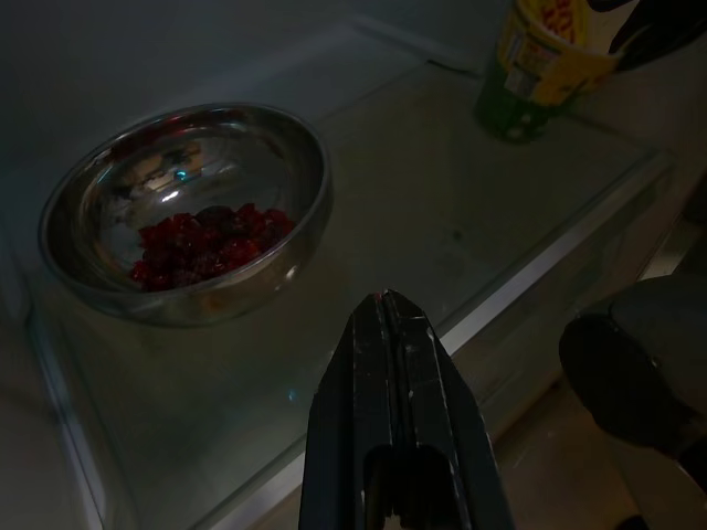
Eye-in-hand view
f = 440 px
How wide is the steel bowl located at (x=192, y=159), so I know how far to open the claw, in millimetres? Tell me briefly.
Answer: Measured across, the steel bowl located at (x=192, y=159) comes to 161 millimetres.
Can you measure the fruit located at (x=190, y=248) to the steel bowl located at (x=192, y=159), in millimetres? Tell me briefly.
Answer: The fruit located at (x=190, y=248) and the steel bowl located at (x=192, y=159) are 68 millimetres apart.
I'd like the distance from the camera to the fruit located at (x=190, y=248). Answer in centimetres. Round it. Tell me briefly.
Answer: The camera is separated from the fruit located at (x=190, y=248) by 29 centimetres.
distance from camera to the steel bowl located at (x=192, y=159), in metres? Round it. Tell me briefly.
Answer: In camera coordinates, the steel bowl located at (x=192, y=159) has a depth of 0.31 metres.
